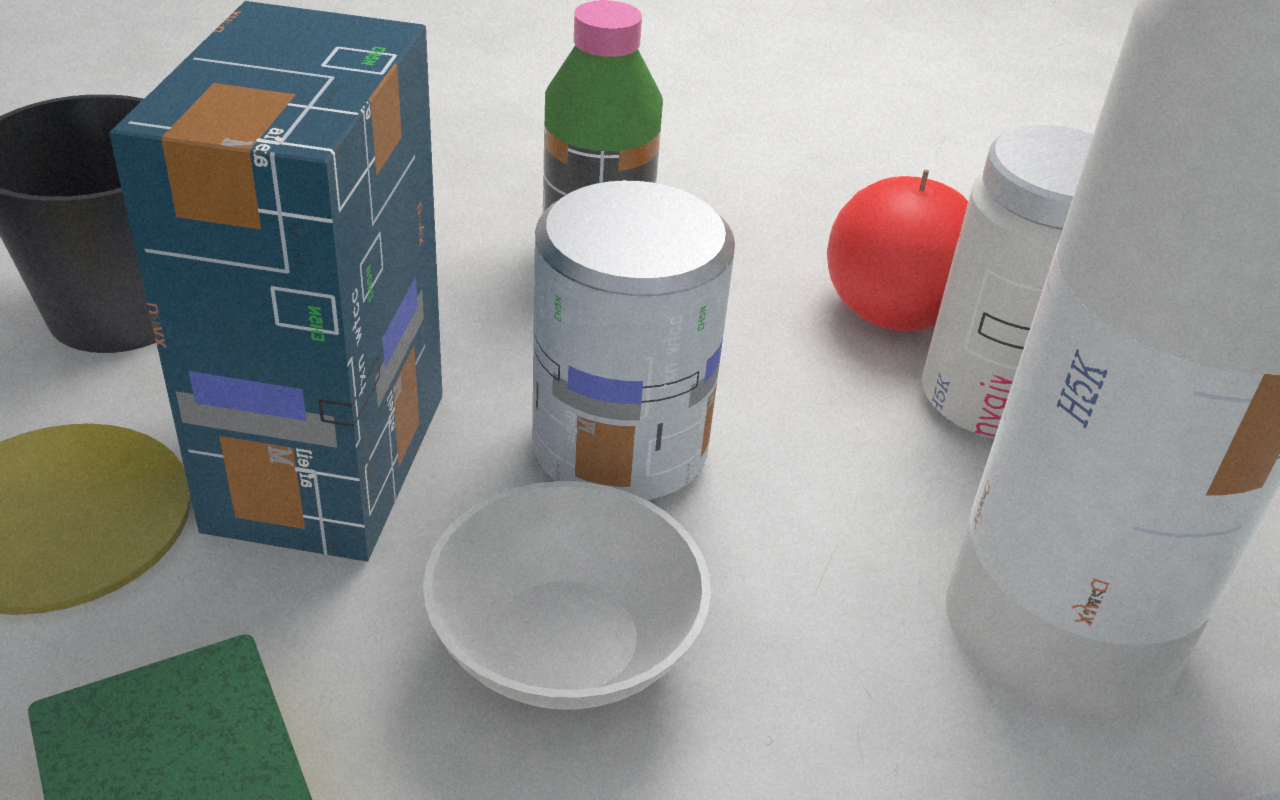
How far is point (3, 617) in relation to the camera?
1.483 feet

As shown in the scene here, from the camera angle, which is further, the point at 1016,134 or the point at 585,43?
the point at 585,43

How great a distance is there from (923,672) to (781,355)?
0.609 feet

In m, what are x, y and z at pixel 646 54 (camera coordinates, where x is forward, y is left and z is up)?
(0.836, -0.004, 0.226)

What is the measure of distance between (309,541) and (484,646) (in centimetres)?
8.4

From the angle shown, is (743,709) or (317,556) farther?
(317,556)

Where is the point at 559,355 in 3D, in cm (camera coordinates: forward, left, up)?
(47.5, 3.0, 1.7)

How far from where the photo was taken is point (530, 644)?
1.485 feet

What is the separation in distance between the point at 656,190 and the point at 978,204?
0.130 m

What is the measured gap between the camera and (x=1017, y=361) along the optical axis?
1.725 feet

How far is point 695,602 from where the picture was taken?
1.450 feet

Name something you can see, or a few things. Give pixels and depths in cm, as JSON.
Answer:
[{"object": "box", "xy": [291, 269], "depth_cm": 40.0}, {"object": "can", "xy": [628, 335], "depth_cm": 45.6}]

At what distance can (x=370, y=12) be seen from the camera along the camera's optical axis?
0.858 metres

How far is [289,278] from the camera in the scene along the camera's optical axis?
402mm

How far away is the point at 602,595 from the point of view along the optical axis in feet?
1.550

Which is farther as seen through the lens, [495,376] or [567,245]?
[495,376]

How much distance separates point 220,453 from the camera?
18.02 inches

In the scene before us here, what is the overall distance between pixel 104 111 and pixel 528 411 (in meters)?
0.233
